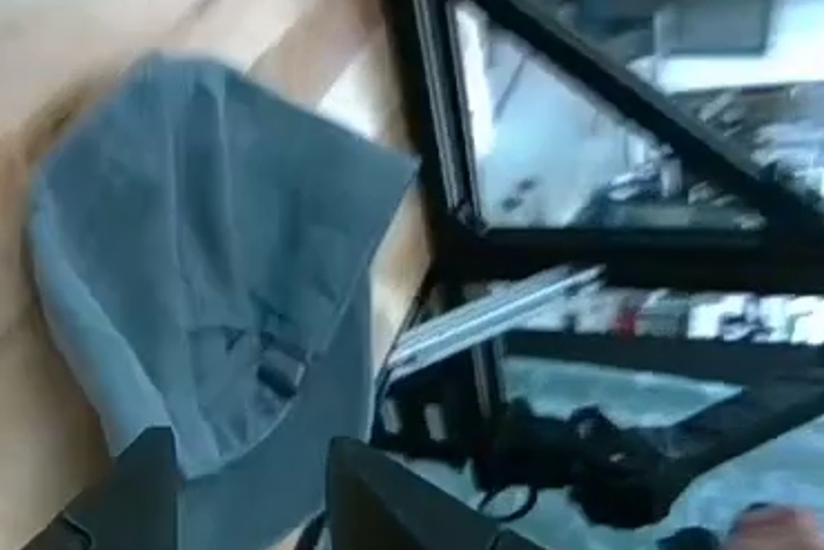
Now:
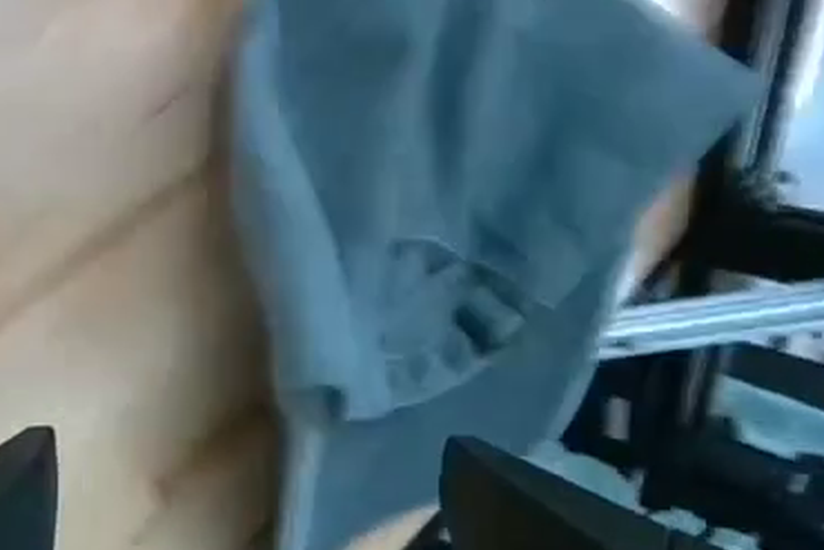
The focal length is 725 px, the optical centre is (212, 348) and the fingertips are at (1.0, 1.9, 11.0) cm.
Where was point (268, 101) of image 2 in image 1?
[59, 256]
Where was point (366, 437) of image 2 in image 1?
[215, 490]
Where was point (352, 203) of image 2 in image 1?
[148, 312]
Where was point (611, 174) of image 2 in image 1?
[337, 241]
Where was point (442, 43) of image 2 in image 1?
[183, 179]
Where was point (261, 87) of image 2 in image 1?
[52, 248]
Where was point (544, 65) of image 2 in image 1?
[267, 174]
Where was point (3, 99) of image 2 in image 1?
out of view
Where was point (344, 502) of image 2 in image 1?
[214, 548]
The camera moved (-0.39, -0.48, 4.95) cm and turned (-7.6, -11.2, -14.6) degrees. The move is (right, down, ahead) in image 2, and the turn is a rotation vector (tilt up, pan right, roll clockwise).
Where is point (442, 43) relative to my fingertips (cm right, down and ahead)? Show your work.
Same point in image 1: (183, 179)
Lens distortion: small
Corrected for the turn = (183, 179) rotated by (7.6, 11.2, 14.6) degrees = (385, 87)
Parallax in x = 385 − 442 = -57 px
Pixels from centre = 385 − 212 = 173 px
Depth = (focal length × move right − pixels from centre × move ahead) / parallax = (725 × (-0.39) − 173 × 4.95) / (-57) = (-282.75 − 856.35) / (-57) = -1139.1 / (-57) = 20.0 cm
Right of the camera = (x − centre x) × depth / focal length = (442 − 212) × 20.0 / 725 = 6.3 cm
Down from the camera = (y − centre y) × depth / focal length = (43 − 348) × 20.0 / 725 = -8.4 cm
Offset = (right, down, depth) − fingertips = (6.3, -8.4, 20.0) − (1.0, 1.9, 11.0) = (5.3, -10.3, 9.0) cm
Between the fingers? no
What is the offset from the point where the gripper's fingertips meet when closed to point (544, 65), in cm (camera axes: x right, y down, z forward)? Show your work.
Same point in image 1: (267, 174)
Lens distortion: small
Corrected for the turn = (267, 174) rotated by (7.6, 11.2, 14.6) degrees = (477, 100)
Parallax in x = 477 − 544 = -67 px
Pixels from centre = 477 − 212 = 265 px
Depth = (focal length × move right − pixels from centre × move ahead) / parallax = (725 × (-0.39) − 265 × 4.95) / (-67) = (-282.75 − 1311.75) / (-67) = -1594.5 / (-67) = 23.8 cm
Right of the camera ≈ 11.0 cm
Down from the camera ≈ -9.3 cm
Offset = (right, down, depth) − fingertips = (11.0, -9.3, 23.8) − (1.0, 1.9, 11.0) = (10.0, -11.2, 12.8) cm
Between the fingers? no
